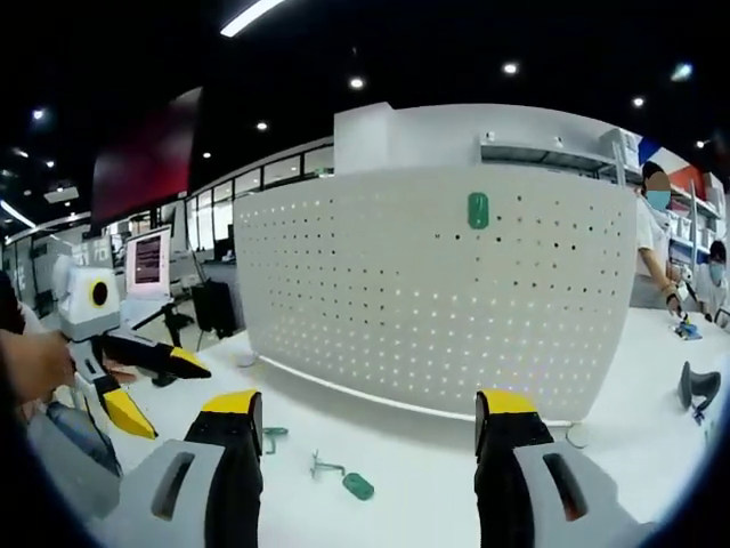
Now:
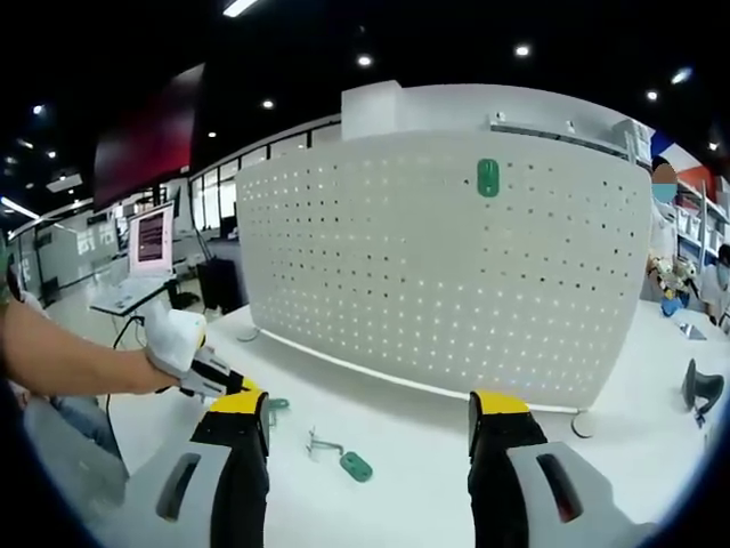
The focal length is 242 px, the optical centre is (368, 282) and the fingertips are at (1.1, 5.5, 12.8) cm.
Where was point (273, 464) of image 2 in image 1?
[277, 486]
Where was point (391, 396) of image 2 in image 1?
[390, 419]
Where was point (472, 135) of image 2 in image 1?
[462, 169]
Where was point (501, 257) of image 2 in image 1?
[491, 286]
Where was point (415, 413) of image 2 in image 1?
[413, 434]
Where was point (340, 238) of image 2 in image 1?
[337, 269]
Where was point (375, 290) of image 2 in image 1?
[372, 319]
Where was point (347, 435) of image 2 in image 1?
[348, 456]
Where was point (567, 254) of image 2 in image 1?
[555, 278]
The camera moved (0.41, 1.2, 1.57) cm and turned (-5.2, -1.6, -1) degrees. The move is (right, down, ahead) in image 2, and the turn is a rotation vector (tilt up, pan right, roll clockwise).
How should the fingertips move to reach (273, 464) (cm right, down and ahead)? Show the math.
Same point in image 1: (277, 486)
Lens distortion: too large to triangulate
Estimated depth ≈ 21.6 cm
Right of the camera ≈ -11.7 cm
Down from the camera ≈ 22.2 cm
Offset = (right, down, depth) - fingertips = (-11.7, 22.2, 21.6) - (1.1, 5.5, 12.8) = (-12.8, 16.7, 8.8) cm
Between the fingers? no
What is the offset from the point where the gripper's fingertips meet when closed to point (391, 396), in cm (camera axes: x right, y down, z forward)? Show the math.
Same point in image 1: (390, 419)
Lens distortion: too large to triangulate
Estimated depth ≈ 34.5 cm
Right of the camera ≈ 3.6 cm
Down from the camera ≈ 17.8 cm
Offset = (right, down, depth) - fingertips = (3.6, 17.8, 34.5) - (1.1, 5.5, 12.8) = (2.5, 12.3, 21.7) cm
Between the fingers? no
